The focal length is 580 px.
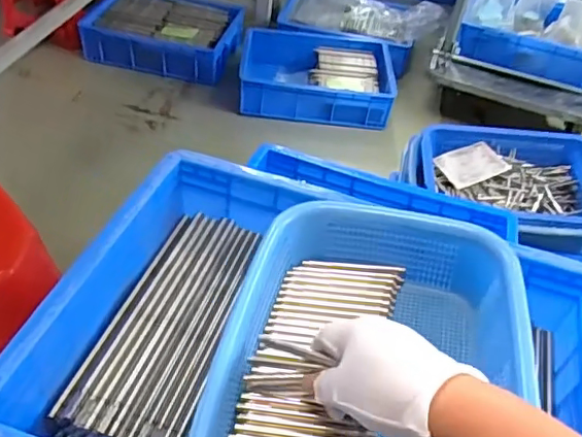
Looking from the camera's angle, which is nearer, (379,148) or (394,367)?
(394,367)

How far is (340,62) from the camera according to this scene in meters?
1.602

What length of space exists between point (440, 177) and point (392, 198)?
194 millimetres

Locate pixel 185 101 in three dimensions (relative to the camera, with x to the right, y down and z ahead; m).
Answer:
(-0.274, -0.305, 1.519)

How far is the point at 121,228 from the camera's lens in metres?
0.479

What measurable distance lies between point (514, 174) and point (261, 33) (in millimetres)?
873

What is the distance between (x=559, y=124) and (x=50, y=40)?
4.485 ft

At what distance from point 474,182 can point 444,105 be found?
610 mm

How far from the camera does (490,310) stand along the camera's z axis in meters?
0.472

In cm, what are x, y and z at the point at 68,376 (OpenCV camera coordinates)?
(-16.9, 12.0, 44.3)

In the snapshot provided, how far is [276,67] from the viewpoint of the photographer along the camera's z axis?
1645mm

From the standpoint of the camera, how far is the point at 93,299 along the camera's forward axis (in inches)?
17.99

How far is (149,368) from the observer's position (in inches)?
17.92

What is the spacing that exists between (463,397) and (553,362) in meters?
0.259

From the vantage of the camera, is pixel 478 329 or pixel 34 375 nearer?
pixel 34 375

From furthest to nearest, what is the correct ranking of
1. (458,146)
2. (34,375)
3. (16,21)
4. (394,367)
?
(16,21) → (458,146) → (34,375) → (394,367)

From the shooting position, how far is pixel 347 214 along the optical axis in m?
0.523

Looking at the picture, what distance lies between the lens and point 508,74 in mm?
1424

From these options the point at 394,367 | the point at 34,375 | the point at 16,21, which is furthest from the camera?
the point at 16,21

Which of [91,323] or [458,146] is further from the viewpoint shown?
[458,146]

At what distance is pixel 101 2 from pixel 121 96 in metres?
0.384

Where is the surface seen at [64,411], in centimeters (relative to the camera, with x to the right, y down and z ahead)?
(-16.4, 14.0, 42.2)

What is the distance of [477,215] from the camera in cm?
84.7
